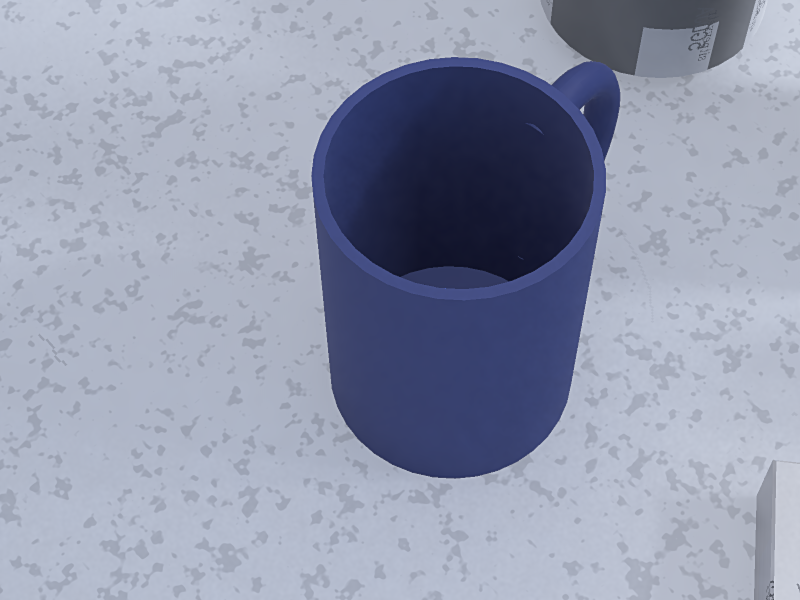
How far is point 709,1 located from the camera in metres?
0.498

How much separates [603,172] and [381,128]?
63 millimetres

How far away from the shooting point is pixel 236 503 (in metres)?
0.460

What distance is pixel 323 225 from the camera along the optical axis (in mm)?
388

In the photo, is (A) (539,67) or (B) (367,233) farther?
(A) (539,67)

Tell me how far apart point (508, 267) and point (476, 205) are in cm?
2.9

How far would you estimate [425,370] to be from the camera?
0.409 m

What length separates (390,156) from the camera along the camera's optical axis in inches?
17.19

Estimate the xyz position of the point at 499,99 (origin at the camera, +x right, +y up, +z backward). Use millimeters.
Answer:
(26, 52, -420)

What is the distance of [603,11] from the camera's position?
509 millimetres

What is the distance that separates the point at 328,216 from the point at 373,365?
4.9 cm

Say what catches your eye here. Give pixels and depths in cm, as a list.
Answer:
- mug (460,218): 47.1 cm

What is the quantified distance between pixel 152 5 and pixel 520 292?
0.230 meters

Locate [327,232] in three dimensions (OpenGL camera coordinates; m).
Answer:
(-0.017, 0.016, -0.386)

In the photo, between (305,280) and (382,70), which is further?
(382,70)

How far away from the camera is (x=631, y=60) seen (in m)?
0.523

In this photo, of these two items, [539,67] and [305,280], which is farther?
[539,67]

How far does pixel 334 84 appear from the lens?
53.5 cm
